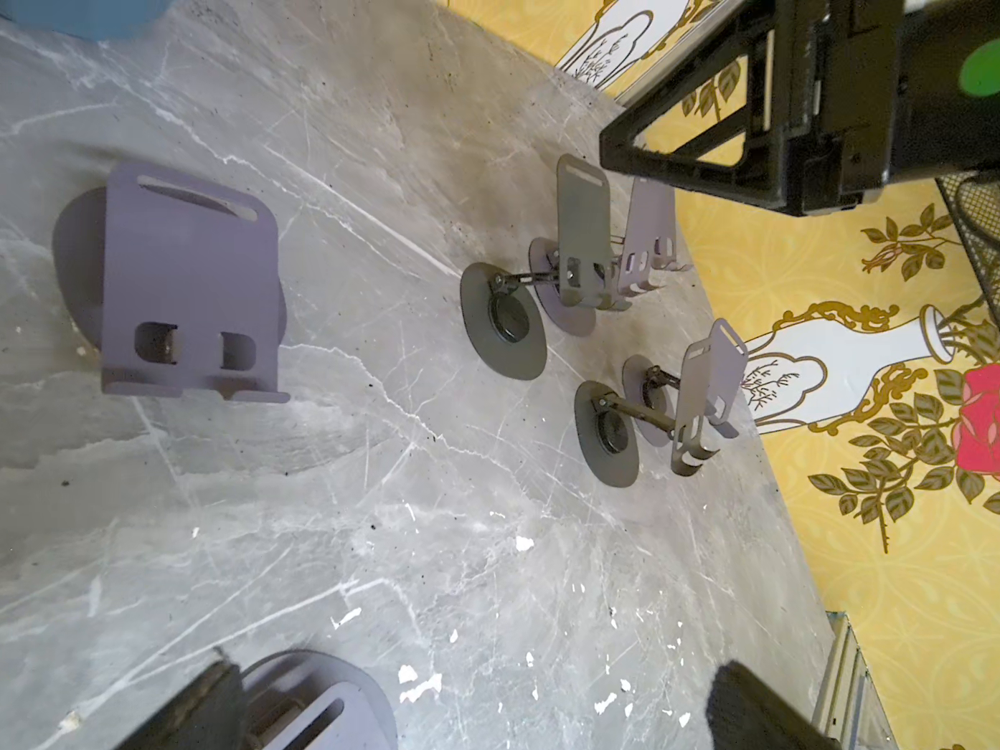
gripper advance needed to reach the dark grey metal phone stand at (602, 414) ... 0.279 meters.
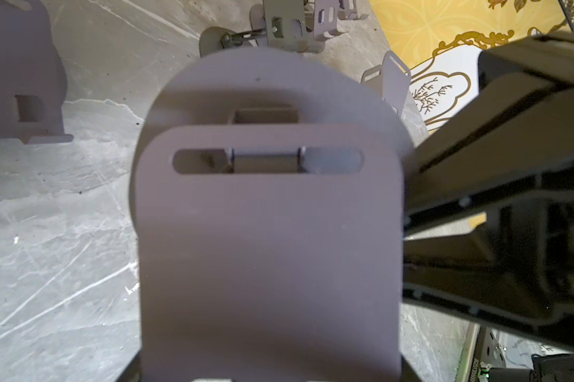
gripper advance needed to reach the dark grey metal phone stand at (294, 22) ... 0.264 meters.
